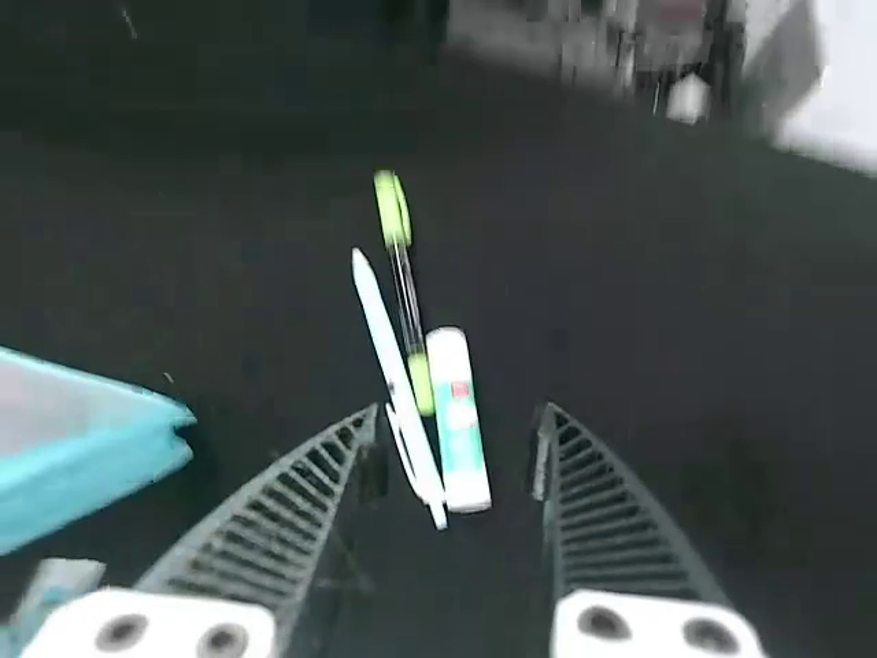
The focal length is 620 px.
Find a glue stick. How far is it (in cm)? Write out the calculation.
Pixel: (455, 427)
Endpoints: (442, 328), (470, 511)
Size in pixels = √((470 - 442)² + (511 - 328)²) = 185 px
Real size ≈ 8.6 cm
Distance = focal length · real size / size in pixels = 620 · 8.6 / 185 = 28.8 cm
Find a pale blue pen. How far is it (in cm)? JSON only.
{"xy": [381, 336], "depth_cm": 30.2}
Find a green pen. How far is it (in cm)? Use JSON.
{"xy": [393, 226], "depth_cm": 31.9}
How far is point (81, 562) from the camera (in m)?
0.26
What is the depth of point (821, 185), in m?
0.35
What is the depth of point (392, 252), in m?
0.32
